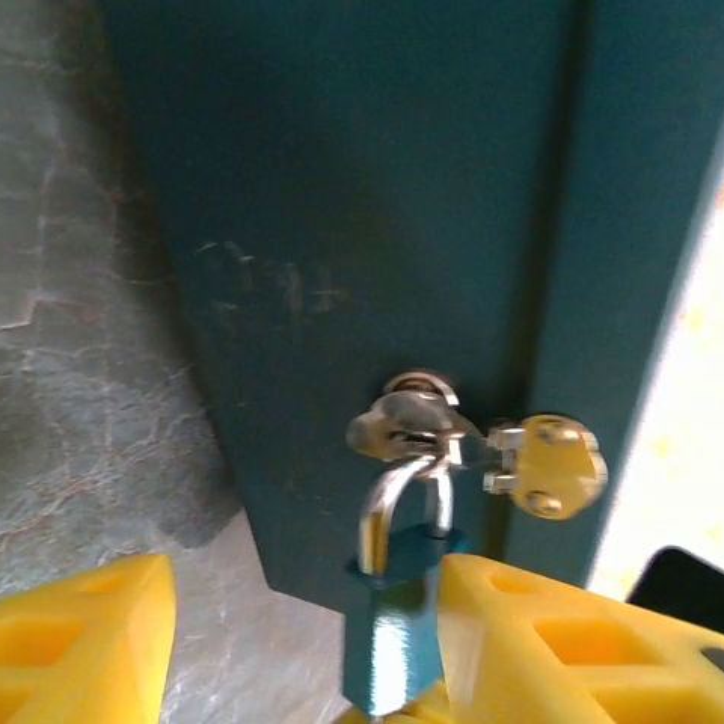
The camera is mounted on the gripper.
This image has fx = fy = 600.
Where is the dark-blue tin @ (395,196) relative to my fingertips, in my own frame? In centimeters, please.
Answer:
right: 1.2 centimetres, then up: 5.7 centimetres, then forward: 1.5 centimetres
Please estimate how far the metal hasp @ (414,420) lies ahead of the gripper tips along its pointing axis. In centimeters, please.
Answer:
1.3 centimetres
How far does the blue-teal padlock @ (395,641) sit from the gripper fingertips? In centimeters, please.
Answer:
1.8 centimetres
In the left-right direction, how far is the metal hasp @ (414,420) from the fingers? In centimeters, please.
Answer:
right: 1.7 centimetres
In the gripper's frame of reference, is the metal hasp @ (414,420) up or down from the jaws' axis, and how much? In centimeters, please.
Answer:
up: 2.2 centimetres
